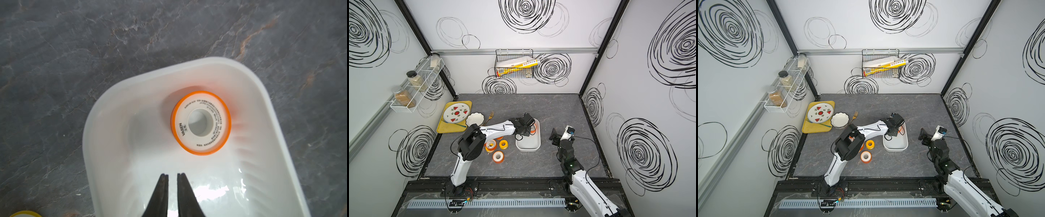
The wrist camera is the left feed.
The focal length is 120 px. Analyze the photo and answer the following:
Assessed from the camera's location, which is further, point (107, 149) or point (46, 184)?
point (46, 184)

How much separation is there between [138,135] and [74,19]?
180 millimetres

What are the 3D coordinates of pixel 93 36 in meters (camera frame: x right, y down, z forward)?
(-0.112, -0.097, 0.172)

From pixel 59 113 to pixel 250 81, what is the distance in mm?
228

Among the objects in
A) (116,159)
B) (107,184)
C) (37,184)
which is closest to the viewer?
(107,184)

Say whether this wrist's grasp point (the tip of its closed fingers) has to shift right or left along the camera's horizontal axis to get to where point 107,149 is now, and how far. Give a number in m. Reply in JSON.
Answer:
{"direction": "left", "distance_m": 0.062}

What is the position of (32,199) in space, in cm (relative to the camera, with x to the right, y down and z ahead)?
(-17.1, 10.2, 14.8)

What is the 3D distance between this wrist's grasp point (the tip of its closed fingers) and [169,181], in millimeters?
69

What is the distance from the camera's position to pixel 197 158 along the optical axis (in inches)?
6.28

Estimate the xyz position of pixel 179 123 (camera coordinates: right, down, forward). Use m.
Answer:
(0.008, 0.015, 0.140)

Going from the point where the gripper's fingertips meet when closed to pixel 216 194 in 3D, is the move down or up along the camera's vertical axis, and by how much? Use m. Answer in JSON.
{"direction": "down", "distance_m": 0.052}

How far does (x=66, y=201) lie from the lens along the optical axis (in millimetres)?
150

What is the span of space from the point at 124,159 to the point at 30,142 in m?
0.126

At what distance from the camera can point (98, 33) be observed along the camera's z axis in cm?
17.3

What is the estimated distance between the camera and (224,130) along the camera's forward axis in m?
0.143

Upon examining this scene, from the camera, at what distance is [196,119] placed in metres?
0.149

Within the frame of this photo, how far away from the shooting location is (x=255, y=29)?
0.189 m

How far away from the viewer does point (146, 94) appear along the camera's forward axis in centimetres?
12.3

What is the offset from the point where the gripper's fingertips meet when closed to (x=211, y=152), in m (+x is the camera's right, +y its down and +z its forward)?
(0.045, -0.004, 0.044)

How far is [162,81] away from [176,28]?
4.41 inches

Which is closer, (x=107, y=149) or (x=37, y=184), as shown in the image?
(x=107, y=149)

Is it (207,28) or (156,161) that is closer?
(156,161)

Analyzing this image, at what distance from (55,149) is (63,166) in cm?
2.4

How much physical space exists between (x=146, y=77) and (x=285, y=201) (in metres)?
0.164

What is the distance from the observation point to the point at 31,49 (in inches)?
6.49

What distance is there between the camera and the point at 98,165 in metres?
0.100

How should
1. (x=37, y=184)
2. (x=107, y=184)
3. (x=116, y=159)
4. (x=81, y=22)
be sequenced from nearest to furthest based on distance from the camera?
1. (x=107, y=184)
2. (x=116, y=159)
3. (x=37, y=184)
4. (x=81, y=22)
